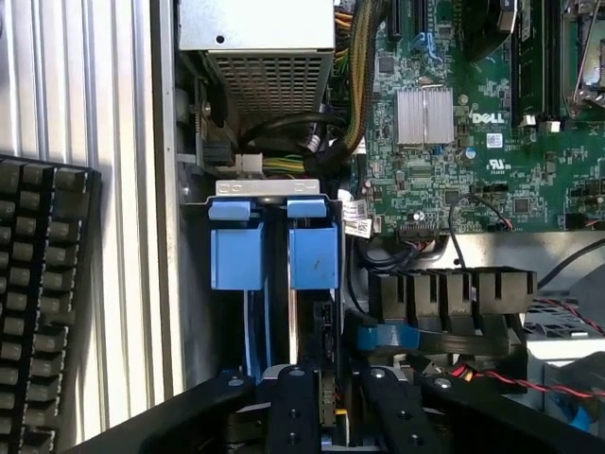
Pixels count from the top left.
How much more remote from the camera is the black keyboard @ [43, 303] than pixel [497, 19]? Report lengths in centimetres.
4.7 cm.
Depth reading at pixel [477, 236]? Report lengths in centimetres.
31.3 cm.
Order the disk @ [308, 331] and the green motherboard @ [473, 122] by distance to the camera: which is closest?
The disk.
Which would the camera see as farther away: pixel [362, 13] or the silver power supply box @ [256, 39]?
Pixel [362, 13].
